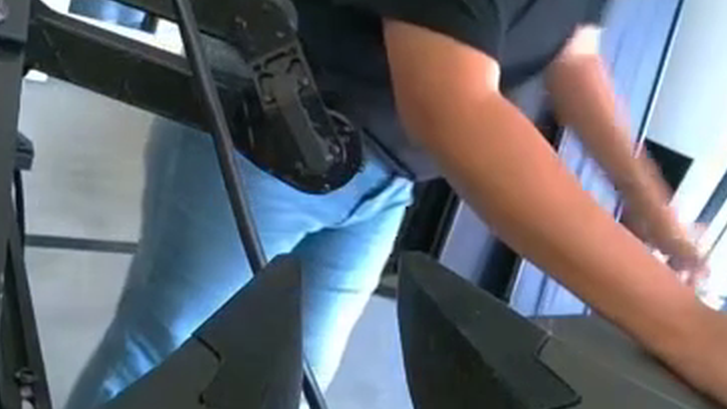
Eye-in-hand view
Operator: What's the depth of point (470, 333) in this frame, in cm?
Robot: It's roughly 7.8 cm from the lens.
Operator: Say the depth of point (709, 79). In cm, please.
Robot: Somewhere near 290.1 cm.
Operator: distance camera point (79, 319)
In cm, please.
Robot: It's about 162.3 cm away.
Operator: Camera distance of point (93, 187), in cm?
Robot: Roughly 217.8 cm.
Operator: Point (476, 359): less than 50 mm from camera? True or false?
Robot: False
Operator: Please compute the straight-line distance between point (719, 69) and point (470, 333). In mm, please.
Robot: It's about 3225 mm.
